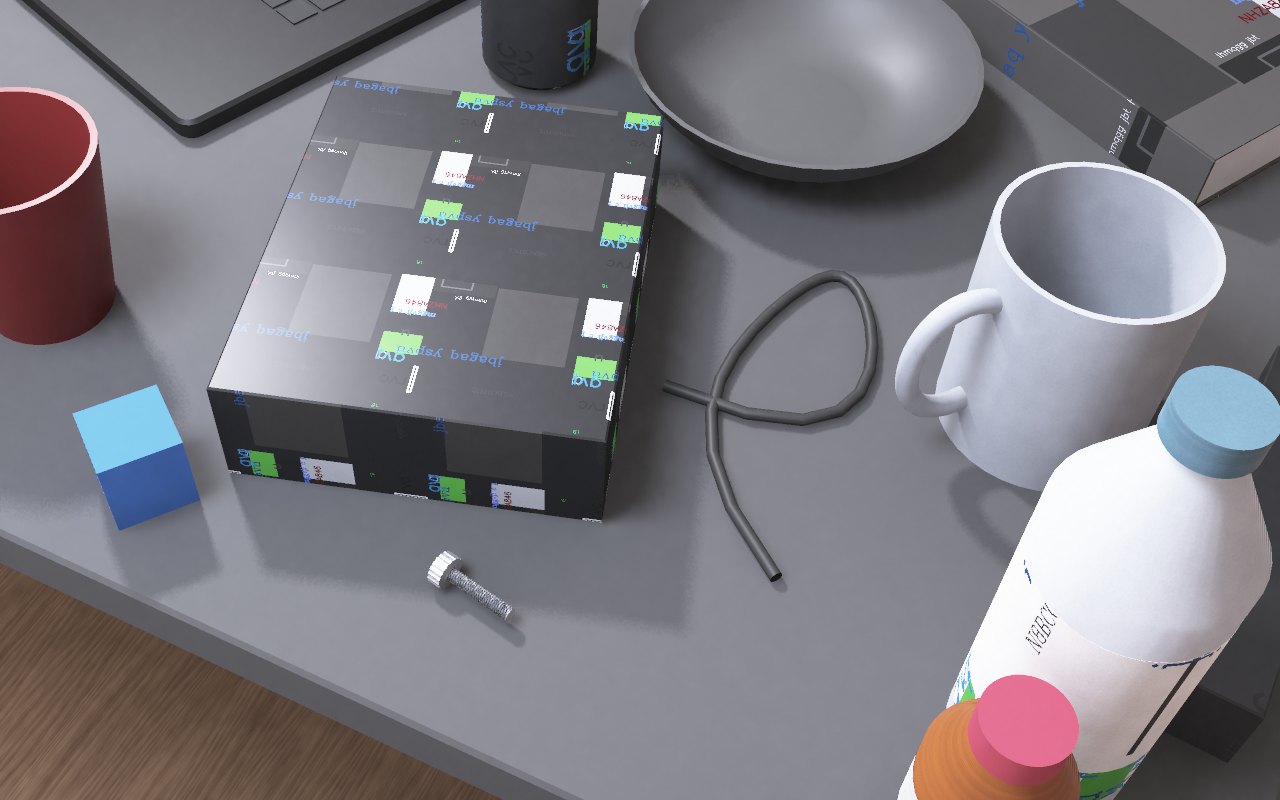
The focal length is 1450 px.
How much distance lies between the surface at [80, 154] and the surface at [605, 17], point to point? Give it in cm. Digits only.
31.4

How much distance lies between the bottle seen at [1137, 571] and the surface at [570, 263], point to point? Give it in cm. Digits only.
28.4

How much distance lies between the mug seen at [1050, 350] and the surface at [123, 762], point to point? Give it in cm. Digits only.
90.5

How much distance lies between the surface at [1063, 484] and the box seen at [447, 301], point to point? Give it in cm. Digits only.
26.9

